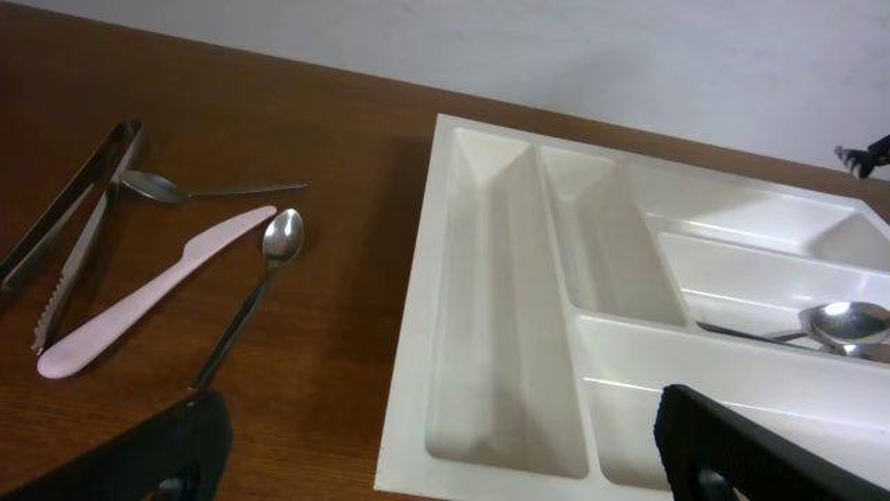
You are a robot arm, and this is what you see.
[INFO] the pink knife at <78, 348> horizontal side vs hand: Left.
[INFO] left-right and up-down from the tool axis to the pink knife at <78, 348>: Left 19.0 centimetres, then down 7.5 centimetres.
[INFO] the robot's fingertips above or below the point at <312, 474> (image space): Above.
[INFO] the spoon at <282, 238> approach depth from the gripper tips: 20.8 centimetres.
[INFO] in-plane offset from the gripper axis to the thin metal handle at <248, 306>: Left 12.2 centimetres, then down 8.1 centimetres.
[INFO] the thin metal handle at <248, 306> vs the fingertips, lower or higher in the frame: Higher.
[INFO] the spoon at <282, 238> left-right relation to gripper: Left.
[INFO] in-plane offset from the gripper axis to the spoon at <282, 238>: Left 11.1 centimetres, then down 5.5 centimetres.
